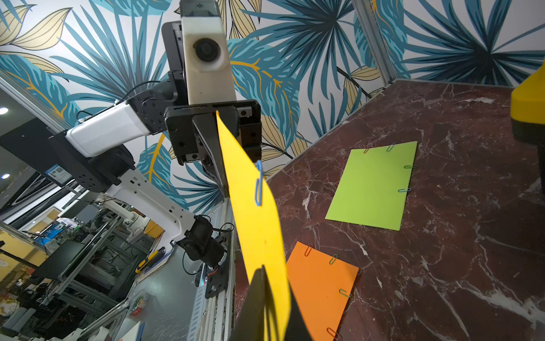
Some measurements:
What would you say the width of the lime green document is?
0.147 m
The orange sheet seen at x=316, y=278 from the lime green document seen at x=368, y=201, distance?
0.178 m
